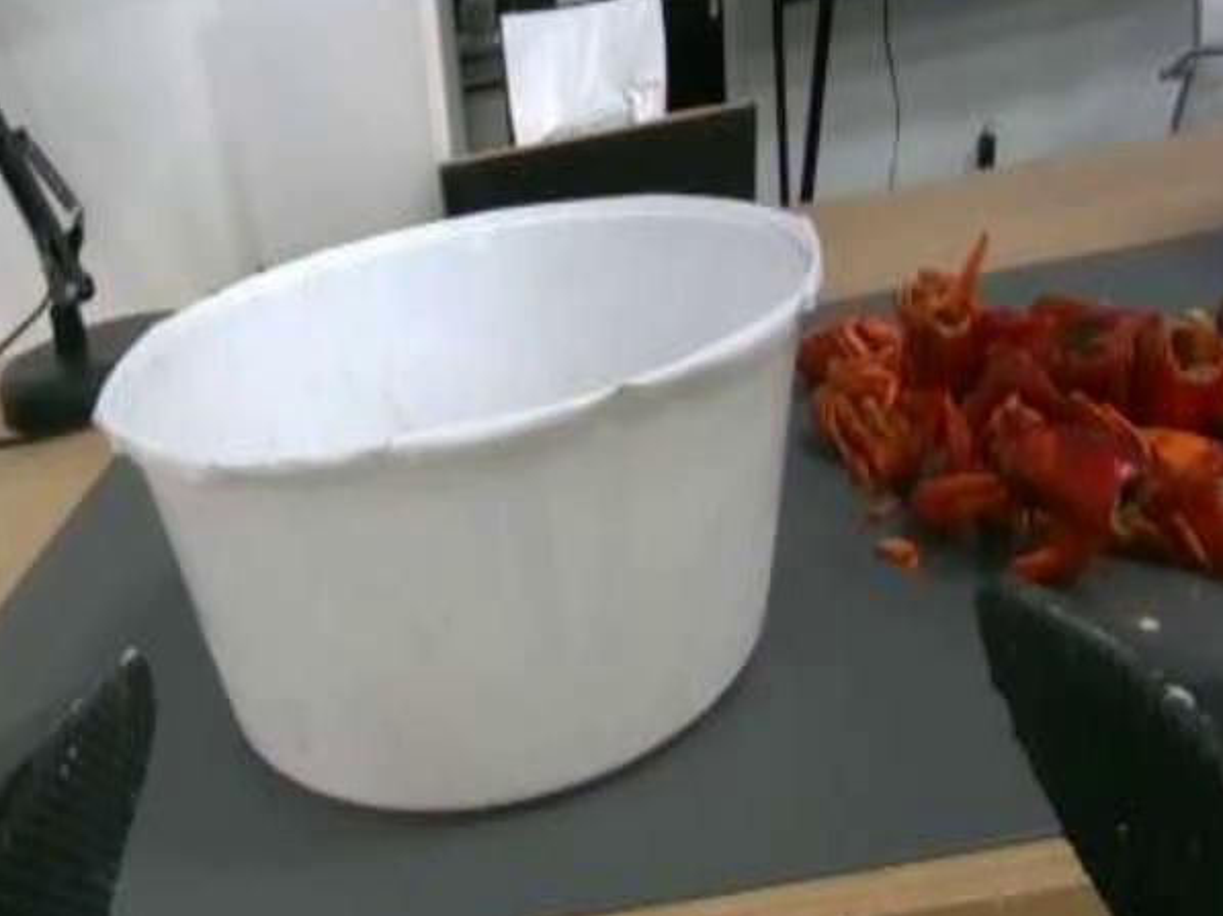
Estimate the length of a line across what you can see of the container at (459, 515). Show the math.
True size ≈ 16.9 cm
Opposite edges: (186, 584), (784, 434)
Size in pixels = sqrt((784 - 186)^2 + (584 - 434)^2) = 617 px
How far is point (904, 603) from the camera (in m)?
0.33
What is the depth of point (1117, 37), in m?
3.10
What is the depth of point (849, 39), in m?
3.08
